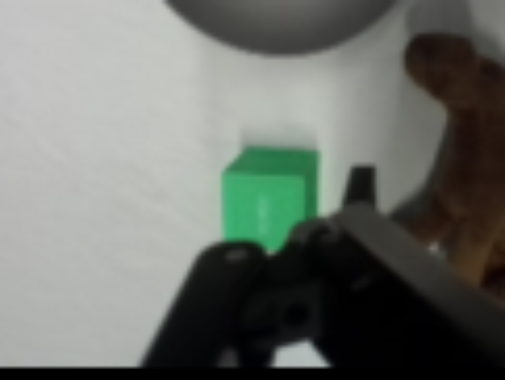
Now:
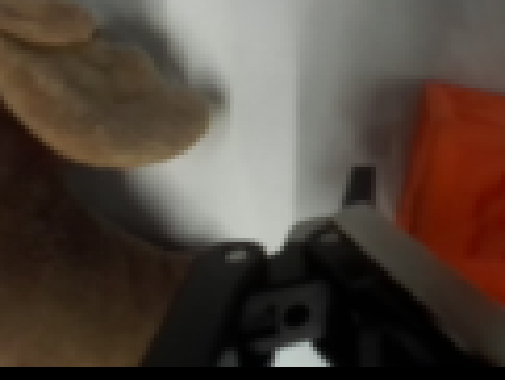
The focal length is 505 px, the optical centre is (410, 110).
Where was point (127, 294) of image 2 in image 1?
out of view
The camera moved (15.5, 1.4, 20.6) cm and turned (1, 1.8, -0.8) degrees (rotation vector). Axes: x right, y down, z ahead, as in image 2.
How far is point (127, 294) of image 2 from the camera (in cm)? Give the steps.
Match in image 1: out of view, so can't triangulate
Depth by eye ≈ 14.3 cm
